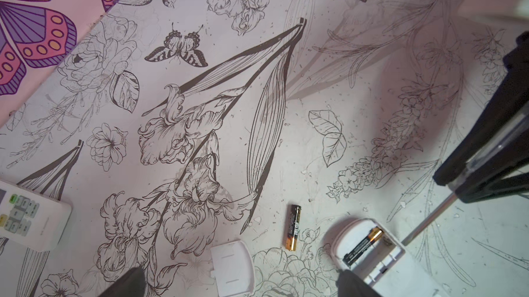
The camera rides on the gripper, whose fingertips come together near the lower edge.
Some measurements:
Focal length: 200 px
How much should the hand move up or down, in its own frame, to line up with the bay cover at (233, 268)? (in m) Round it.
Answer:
The gripper's vertical error to the bay cover at (233, 268), expressed in its own frame, is 0.09 m down.
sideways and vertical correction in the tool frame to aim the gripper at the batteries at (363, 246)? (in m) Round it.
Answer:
Move 0.12 m to the right and 0.06 m down.
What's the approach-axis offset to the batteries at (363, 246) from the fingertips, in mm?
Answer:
About 77 mm.
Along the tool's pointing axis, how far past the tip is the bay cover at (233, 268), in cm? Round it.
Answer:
8 cm in the pointing direction.
